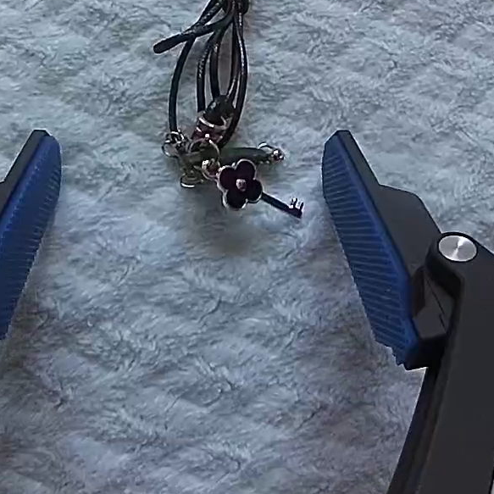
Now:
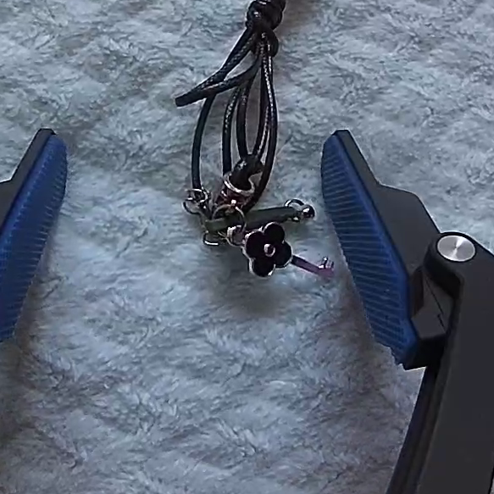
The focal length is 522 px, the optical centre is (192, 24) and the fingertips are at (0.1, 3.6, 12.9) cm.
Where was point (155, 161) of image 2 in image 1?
[137, 106]
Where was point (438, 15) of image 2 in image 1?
out of view
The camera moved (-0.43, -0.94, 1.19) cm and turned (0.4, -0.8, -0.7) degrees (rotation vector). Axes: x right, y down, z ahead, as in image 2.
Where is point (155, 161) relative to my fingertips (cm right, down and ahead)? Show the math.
In image 1: (137, 106)
Lens distortion: small
Corrected for the turn = (137, 106) rotated by (-0.4, 0.8, 0.7) degrees = (143, 109)
Parallax in y = 109 − 161 = -52 px
Pixels from centre = 109 − 24 = 85 px
Depth = (focal length × move down − pixels from centre × move ahead) ÷ parallax = (522 × (-0.94) − 85 × 1.19) ÷ (-52) = (-490.68 − 101.15) ÷ (-52) = -591.83 ÷ (-52) = 11.4 cm
Right of the camera = (x − centre x) × depth ÷ focal length = (155 − 192) × 11.4 ÷ 522 = -0.8 cm
Down from the camera = (y − centre y) × depth ÷ focal length = (161 − 24) × 11.4 ÷ 522 = 3.0 cm
Offset = (right, down, depth) − fingertips = (-0.8, 3.0, 11.4) − (0.1, 3.6, 12.9) = (-0.9, -0.6, -1.5) cm
If I closed now, would that point be between the fingertips? yes
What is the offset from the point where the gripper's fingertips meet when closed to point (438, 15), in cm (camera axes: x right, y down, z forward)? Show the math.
In image 1: out of view, so can't triangulate
Depth ≈ 13.7 cm
Right of the camera ≈ 7.0 cm
Down from the camera ≈ -0.2 cm
Offset = (right, down, depth) − fingertips = (7.0, -0.2, 13.7) − (0.1, 3.6, 12.9) = (6.9, -3.8, 0.8) cm
If I closed now, would that point be between the fingertips? no
